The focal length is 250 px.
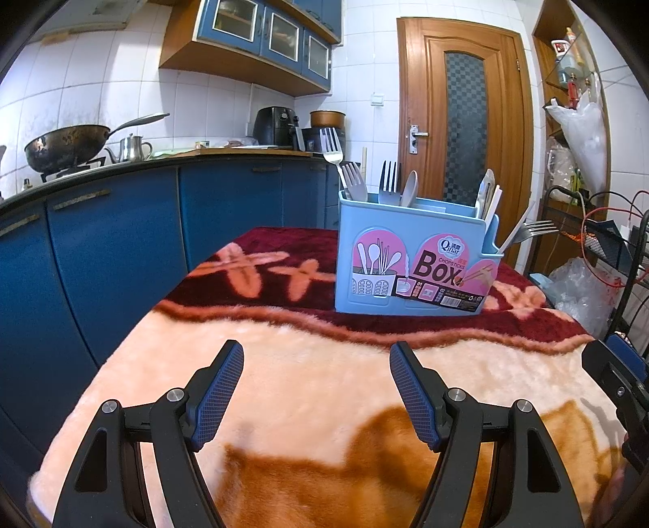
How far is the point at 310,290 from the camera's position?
11.86 inches

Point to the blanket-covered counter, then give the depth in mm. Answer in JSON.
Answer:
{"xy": [284, 365], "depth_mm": 185}

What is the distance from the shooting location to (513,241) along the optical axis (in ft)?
0.704

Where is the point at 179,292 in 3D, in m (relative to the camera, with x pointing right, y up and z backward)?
(-0.175, -0.019, -0.279)

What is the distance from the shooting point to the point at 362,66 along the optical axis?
1209 millimetres

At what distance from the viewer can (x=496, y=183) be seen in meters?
1.111

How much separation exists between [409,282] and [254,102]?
155.5cm

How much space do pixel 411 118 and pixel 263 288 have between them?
1.406 m

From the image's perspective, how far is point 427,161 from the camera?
123.7 cm

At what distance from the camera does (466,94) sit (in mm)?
972

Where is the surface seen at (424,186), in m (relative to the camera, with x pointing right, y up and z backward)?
(0.617, 0.533, -1.302)

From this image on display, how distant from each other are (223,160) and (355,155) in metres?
1.095

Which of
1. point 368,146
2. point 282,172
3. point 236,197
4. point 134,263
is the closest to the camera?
point 134,263

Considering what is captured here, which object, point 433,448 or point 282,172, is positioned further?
point 282,172

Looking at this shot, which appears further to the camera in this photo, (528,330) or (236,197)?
(236,197)

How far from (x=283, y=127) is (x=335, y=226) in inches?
25.93

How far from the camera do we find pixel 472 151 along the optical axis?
110.8 centimetres

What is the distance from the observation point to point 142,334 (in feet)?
0.656
